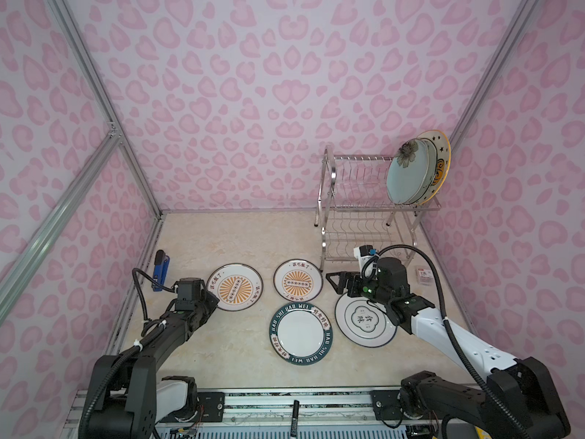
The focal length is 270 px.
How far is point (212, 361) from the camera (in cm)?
84.9
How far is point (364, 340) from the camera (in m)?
0.860
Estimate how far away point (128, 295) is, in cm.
102.8
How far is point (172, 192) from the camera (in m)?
1.190
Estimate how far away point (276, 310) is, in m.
0.919
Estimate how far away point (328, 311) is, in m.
0.924
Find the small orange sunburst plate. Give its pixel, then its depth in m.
(299, 280), 0.998 m
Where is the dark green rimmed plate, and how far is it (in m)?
(299, 334), 0.868 m
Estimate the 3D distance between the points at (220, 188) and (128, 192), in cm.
35.4
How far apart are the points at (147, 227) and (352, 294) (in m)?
0.919
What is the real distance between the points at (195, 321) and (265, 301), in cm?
32.2
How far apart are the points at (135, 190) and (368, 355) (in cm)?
104.3
